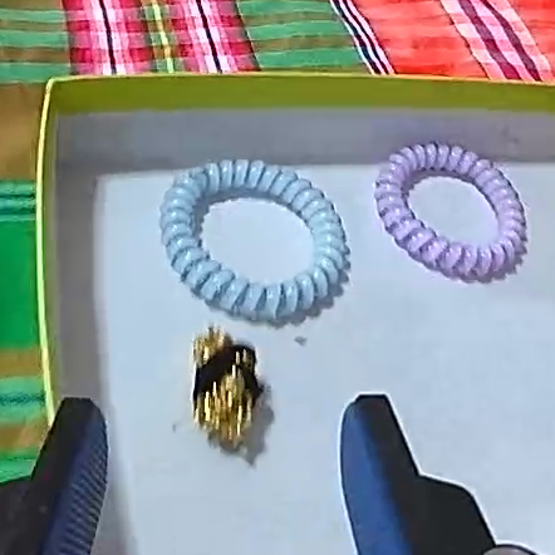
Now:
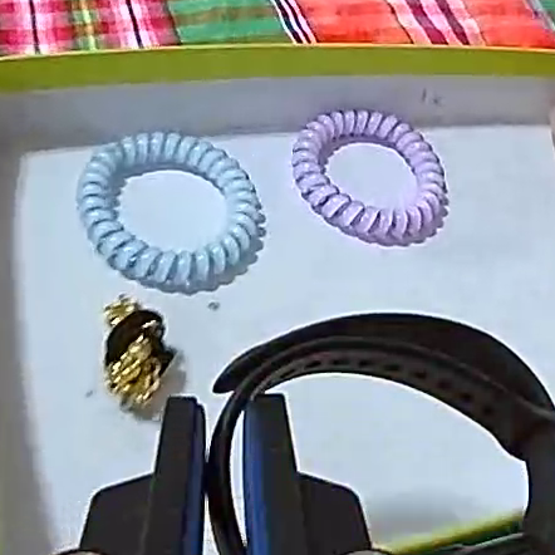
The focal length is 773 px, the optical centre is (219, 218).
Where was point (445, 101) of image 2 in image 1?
[522, 137]
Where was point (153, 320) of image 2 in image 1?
[245, 354]
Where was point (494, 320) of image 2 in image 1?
out of view
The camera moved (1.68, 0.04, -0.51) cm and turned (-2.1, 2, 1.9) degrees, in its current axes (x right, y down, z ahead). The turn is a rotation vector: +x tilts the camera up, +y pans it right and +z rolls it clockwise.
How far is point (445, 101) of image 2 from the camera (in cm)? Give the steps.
Match in image 1: (522, 137)
Lens distortion: too large to triangulate
Estimated depth ≈ 26.6 cm
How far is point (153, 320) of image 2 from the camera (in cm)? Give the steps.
Match in image 1: (245, 354)
Lens distortion: small
Corrected for the turn = (245, 354) rotated by (2.1, -2, -1.9) degrees = (222, 324)
Shift in x = 222 - 153 = 69 px
Pixels from centre = 222 - 219 = 3 px
Depth = (focal length × move right - pixels from centre × move ahead) / shift = (773 × 1.68 - 3 × (-0.51)) / 69 = (1298.64 - (-1.53)) / 69 = 1300.17 / 69 = 18.8 cm
